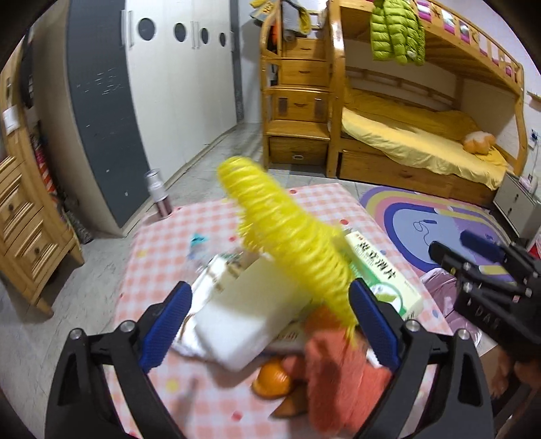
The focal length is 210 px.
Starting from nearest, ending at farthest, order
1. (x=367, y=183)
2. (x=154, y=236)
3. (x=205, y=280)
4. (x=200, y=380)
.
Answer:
(x=200, y=380) < (x=205, y=280) < (x=154, y=236) < (x=367, y=183)

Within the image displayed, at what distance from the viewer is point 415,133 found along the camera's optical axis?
1.20 metres

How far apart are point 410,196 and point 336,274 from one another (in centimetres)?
137.9

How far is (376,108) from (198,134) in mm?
1738

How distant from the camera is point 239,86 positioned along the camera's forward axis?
2090 mm

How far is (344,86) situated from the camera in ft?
2.98

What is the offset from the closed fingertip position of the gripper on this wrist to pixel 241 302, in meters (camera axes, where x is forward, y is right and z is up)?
(0.045, -0.025, -0.031)

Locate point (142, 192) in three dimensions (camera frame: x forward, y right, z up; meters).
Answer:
(1.030, -0.737, 0.205)

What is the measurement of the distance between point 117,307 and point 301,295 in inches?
10.48

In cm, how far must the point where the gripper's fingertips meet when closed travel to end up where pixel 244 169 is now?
7.7

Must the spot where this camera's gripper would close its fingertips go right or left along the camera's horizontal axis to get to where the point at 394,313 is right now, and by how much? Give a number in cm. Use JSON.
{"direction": "right", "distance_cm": 5.4}

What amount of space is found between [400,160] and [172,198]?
145.6 centimetres

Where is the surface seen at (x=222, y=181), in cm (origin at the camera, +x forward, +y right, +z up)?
(14.4, -3.4, 3.4)

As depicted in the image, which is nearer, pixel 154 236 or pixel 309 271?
pixel 309 271

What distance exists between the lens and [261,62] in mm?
899

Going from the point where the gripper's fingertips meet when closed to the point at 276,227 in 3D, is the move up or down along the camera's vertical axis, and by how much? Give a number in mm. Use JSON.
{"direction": "up", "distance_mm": 36}

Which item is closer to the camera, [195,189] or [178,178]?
[195,189]

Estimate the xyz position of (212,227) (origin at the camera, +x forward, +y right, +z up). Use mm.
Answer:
(348, -99, 1)

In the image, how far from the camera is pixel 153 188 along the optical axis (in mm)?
336

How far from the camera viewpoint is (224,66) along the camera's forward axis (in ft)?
5.22

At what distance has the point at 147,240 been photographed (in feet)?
1.08

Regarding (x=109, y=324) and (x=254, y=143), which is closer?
(x=109, y=324)

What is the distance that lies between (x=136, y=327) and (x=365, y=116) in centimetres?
182.7

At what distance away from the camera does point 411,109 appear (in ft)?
5.44

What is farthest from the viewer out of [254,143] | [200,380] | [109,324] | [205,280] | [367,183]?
[254,143]

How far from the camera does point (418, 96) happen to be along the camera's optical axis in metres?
1.69

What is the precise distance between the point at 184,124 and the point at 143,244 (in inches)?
51.87
